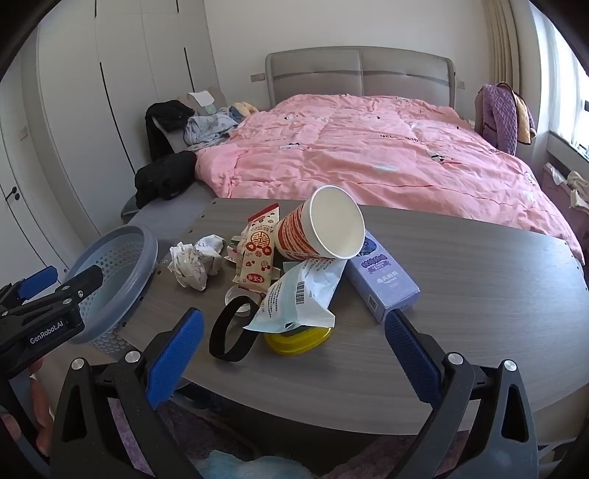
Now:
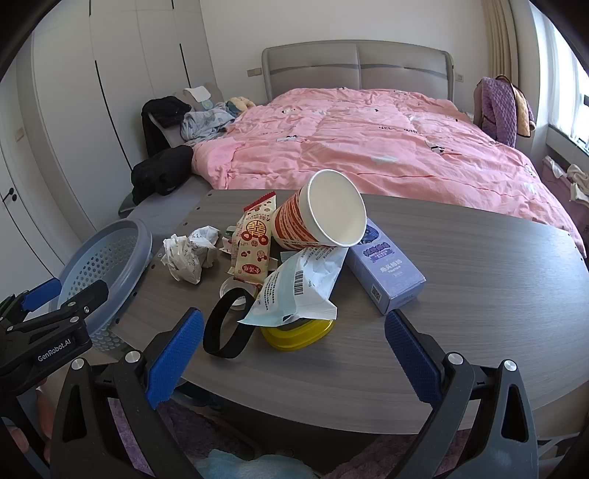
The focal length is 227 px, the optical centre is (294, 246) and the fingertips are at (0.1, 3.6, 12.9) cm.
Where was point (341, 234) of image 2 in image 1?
[340, 247]
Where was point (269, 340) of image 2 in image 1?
[272, 345]
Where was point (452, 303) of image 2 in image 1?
[446, 312]
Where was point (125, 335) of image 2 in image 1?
[131, 338]
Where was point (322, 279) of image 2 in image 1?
[322, 289]
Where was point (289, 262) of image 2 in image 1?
[291, 273]
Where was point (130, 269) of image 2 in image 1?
[137, 275]
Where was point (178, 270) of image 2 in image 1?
[184, 277]
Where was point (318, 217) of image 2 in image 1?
[319, 231]
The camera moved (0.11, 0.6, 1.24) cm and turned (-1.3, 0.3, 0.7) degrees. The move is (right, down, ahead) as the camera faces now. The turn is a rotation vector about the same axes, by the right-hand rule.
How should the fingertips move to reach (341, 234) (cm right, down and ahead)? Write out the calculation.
Same point in image 1: (340, 247)
Lens distortion: small
With the camera's turn undone = (340, 247) rotated by (1.3, -0.3, -0.7) degrees = (339, 241)
Disparity in y = 241 - 234 = 7 px, too small to triangulate
Depth by eye ≈ 20.4 cm
Right of the camera = (x - centre x) × depth / focal length = (341 - 294) × 20.4 / 227 = 4.2 cm
Down from the camera = (y - centre y) × depth / focal length = (234 - 246) × 20.4 / 227 = -1.1 cm
Offset = (right, down, depth) - fingertips = (4.2, -1.1, 20.4) - (0.1, 3.6, 12.9) = (4.1, -4.7, 7.5) cm
Would closing now pinch that exact spot? no
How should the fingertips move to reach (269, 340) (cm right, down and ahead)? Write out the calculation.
Same point in image 1: (272, 345)
Lens distortion: small
With the camera's turn undone = (272, 345) rotated by (1.3, -0.3, -0.7) degrees = (272, 339)
Disparity in x = 272 - 269 = 3 px, too small to triangulate
Depth by eye ≈ 18.5 cm
Right of the camera ≈ -2.2 cm
Down from the camera ≈ 8.1 cm
Offset = (right, down, depth) - fingertips = (-2.2, 8.1, 18.5) - (0.1, 3.6, 12.9) = (-2.3, 4.5, 5.6) cm
Would closing now pinch that exact spot? no
